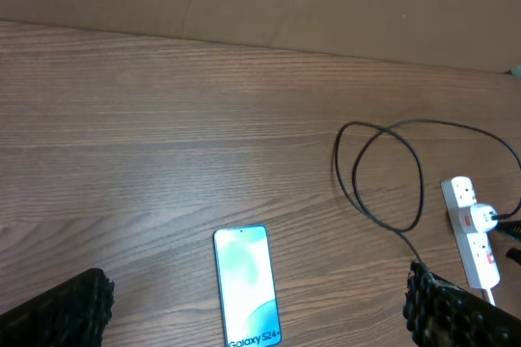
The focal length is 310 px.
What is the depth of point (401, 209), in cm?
56.1
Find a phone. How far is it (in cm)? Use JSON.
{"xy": [252, 323], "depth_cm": 40.7}
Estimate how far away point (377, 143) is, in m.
0.576
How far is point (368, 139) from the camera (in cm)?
56.9
